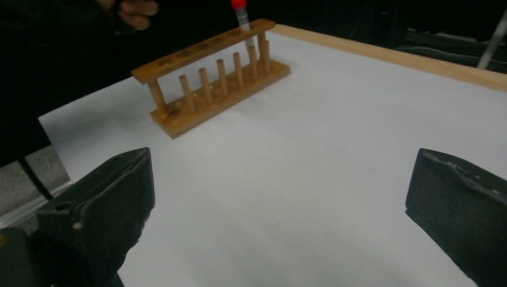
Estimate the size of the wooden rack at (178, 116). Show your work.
Physical size ≈ 20.1 cm
Edges: (156, 102), (269, 55)
Size in pixels = sqrt((269 - 156)^2 + (102 - 55)^2) = 122 px
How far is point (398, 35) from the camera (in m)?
1.688
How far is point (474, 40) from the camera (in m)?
1.731
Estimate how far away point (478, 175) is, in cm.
6.9
